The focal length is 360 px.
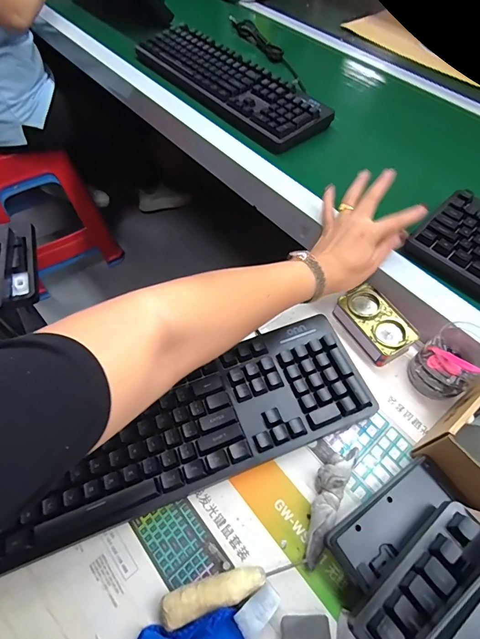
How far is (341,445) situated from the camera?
0.40m

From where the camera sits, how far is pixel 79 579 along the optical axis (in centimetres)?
33.1

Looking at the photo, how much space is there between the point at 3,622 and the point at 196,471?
20.7 centimetres

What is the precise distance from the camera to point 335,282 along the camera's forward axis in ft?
1.38

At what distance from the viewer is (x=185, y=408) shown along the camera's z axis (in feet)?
1.27

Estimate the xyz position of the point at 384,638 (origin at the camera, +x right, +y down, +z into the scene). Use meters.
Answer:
(0.103, 0.226, 0.255)

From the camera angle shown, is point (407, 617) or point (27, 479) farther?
point (407, 617)

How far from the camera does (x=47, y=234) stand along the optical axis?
1601 mm

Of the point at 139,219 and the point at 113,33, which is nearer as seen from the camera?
the point at 113,33

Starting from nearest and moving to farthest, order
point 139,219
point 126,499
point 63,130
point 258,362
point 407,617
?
point 407,617, point 126,499, point 258,362, point 63,130, point 139,219

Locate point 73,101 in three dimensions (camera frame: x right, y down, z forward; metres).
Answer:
(-0.464, -0.608, 1.005)

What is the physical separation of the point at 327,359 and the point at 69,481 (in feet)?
0.97

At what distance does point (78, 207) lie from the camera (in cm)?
124.6

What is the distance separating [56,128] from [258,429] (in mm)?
1032

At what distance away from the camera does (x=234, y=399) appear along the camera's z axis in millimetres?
396

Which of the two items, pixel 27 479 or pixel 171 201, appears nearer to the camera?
pixel 27 479

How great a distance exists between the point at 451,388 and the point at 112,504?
1.238 feet

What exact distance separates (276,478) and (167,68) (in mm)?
783

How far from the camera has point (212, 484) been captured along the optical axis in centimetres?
36.7

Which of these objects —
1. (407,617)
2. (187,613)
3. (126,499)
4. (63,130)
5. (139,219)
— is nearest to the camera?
(407,617)

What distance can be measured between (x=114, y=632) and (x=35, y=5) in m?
1.15

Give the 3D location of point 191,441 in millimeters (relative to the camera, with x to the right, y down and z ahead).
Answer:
(-50, 126, 372)

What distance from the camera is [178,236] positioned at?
70.57 inches
